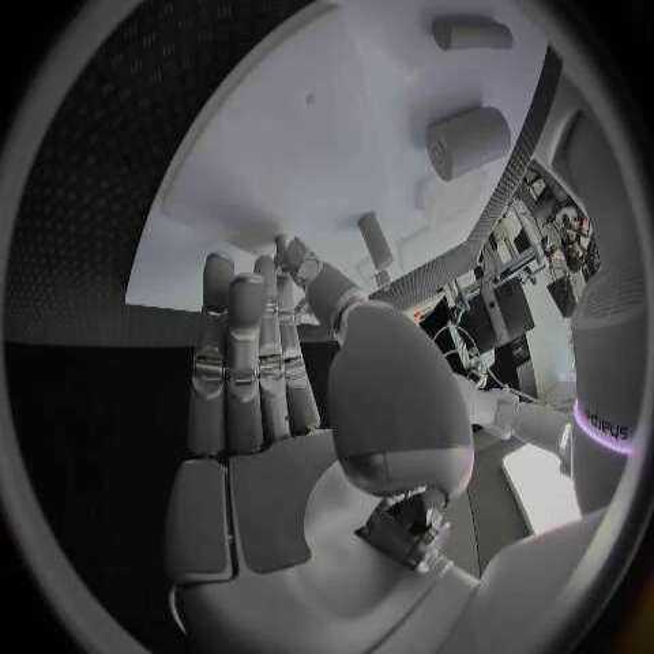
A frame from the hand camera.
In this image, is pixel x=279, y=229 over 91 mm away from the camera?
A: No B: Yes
B
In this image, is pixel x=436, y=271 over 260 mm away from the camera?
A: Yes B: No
A
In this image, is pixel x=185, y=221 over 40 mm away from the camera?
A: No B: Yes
B
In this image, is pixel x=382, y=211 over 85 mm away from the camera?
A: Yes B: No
A
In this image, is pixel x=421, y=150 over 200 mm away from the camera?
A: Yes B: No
B
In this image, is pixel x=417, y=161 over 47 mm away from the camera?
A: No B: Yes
B
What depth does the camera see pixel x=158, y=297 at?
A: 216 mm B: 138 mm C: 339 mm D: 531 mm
B
